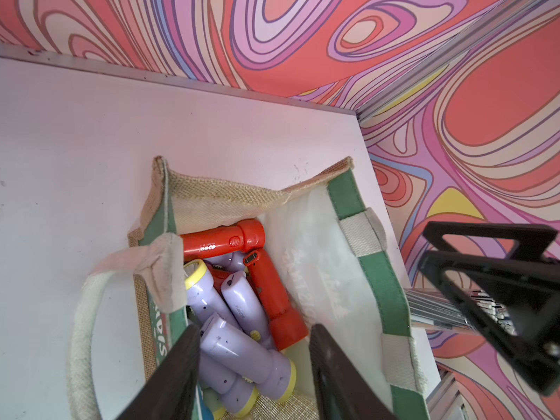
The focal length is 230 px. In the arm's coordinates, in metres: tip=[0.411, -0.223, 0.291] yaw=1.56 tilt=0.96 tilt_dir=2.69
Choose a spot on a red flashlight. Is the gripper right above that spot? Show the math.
Red flashlight: at (289, 330)
Where the gripper would land: (149, 314)
Offset right in the picture ≈ 0.155 m
Offset up in the picture ≈ -0.018 m
Picture right, in the arm's axes = (cos(yaw), sin(yaw)) = (cos(1.56), sin(1.56)) = (0.011, 1.000)
Picture up, in the arm's axes = (-sin(yaw), cos(yaw)) = (-1.000, 0.011)
Move = offset right × picture right + offset up × picture up = 0.155 × (0.011, 1.000) + (-0.018) × (-1.000, 0.011) = (0.020, 0.155) m
Goal = tip + move = (0.411, -0.223) + (0.020, 0.155) = (0.431, -0.068) m
Distance to move = √(0.020² + 0.155²) = 0.156 m
Lined up (within 0.02 m)? 0.156 ≥ 0.02, so no
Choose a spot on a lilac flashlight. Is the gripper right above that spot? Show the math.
Lilac flashlight: at (237, 292)
Where the gripper would land: (149, 314)
Offset right in the picture ≈ 0.092 m
Offset up in the picture ≈ 0.024 m
Picture right, in the arm's axes = (cos(yaw), sin(yaw)) = (cos(1.56), sin(1.56)) = (0.011, 1.000)
Picture up, in the arm's axes = (-sin(yaw), cos(yaw)) = (-1.000, 0.011)
Move = offset right × picture right + offset up × picture up = 0.092 × (0.011, 1.000) + 0.024 × (-1.000, 0.011) = (-0.023, 0.092) m
Goal = tip + move = (0.411, -0.223) + (-0.023, 0.092) = (0.388, -0.131) m
Distance to move = √((-0.023)² + 0.092²) = 0.095 m
Lined up (within 0.02 m)? 0.095 ≥ 0.02, so no
